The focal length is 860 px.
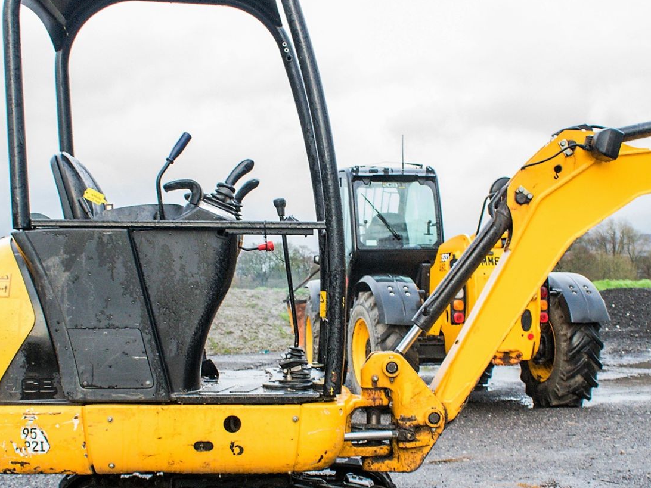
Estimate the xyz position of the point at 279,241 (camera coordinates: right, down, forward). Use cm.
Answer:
(-23, -1, 447)

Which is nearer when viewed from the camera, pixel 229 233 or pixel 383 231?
pixel 229 233

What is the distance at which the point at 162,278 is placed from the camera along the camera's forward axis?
3.89 meters

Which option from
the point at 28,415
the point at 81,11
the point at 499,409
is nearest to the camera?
the point at 28,415

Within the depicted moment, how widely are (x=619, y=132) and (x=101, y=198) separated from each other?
2.55 meters

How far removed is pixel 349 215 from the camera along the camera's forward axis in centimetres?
1020

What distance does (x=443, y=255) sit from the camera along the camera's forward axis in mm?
9253

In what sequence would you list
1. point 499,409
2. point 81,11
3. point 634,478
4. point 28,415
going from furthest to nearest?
point 499,409
point 634,478
point 81,11
point 28,415

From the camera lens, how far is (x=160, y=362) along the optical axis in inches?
152

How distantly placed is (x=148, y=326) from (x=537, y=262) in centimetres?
196

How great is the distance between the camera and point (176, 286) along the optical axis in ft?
12.8

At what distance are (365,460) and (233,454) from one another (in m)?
0.78

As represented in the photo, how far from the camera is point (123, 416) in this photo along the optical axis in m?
3.78

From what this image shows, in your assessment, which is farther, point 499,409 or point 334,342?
point 499,409

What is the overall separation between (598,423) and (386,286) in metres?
2.54

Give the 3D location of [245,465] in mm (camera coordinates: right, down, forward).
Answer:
(-354, 993, 3858)

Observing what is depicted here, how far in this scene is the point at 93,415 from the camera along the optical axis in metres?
3.78

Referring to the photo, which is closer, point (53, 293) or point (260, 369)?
point (53, 293)

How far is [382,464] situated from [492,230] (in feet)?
4.34

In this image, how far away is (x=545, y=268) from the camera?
4.37m

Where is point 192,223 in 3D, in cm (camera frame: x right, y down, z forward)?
(-58, -9, 384)

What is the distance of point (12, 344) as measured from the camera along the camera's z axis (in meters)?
3.85

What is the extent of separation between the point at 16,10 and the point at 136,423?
6.19 ft
